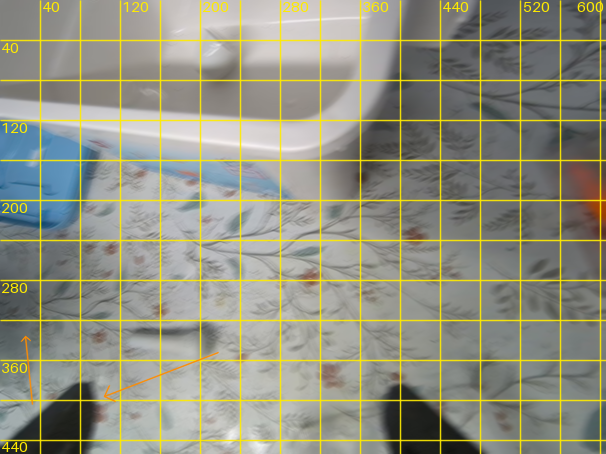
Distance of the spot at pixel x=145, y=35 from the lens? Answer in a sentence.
The spot at pixel x=145, y=35 is at a depth of 0.342 m.
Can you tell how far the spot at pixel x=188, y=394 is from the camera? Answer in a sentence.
The spot at pixel x=188, y=394 has a depth from the camera of 0.286 m.
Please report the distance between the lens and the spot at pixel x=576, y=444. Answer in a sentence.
Measured from the camera, the spot at pixel x=576, y=444 is 0.233 m away.
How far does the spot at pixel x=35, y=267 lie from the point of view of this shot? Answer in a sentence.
Relative to the camera, the spot at pixel x=35, y=267 sits at a depth of 0.363 m.
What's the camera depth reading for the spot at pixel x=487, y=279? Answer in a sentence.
From the lens, the spot at pixel x=487, y=279 is about 0.261 m away.
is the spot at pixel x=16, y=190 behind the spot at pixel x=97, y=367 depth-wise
yes
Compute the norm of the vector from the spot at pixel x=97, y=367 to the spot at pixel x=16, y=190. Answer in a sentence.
The actual distance between the spot at pixel x=97, y=367 and the spot at pixel x=16, y=190 is close to 0.296 m.
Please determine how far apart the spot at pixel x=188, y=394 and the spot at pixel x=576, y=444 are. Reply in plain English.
Straight-line distance, the spot at pixel x=188, y=394 to the spot at pixel x=576, y=444: 0.280 m.
